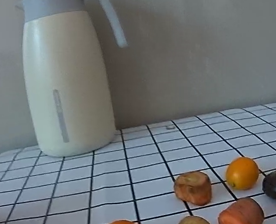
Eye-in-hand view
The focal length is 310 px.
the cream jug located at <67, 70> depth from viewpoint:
45 centimeters
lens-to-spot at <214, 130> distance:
49 centimeters
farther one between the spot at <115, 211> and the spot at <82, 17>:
The spot at <82, 17>
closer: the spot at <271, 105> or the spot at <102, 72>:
The spot at <102, 72>
